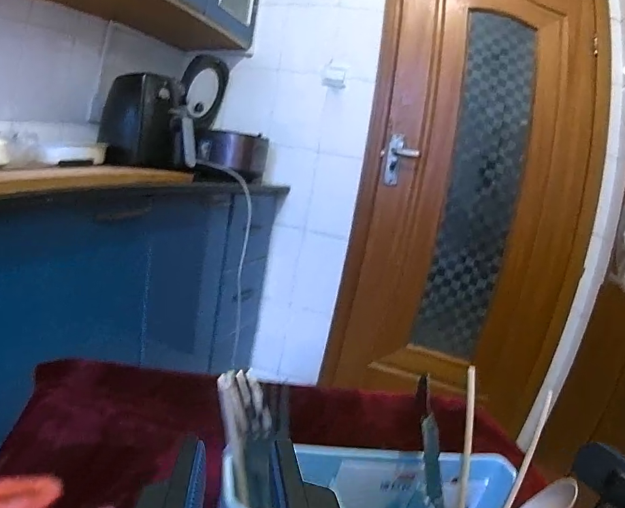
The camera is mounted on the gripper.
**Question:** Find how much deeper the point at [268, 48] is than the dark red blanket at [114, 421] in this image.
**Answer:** Roughly 115.5 cm.

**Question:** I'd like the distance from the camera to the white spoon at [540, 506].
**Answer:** Roughly 21.1 cm.

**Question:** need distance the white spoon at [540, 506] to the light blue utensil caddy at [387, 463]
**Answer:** Roughly 11.6 cm.

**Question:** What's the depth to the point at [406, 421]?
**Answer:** Roughly 47.2 cm.

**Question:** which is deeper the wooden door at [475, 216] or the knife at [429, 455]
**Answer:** The wooden door.

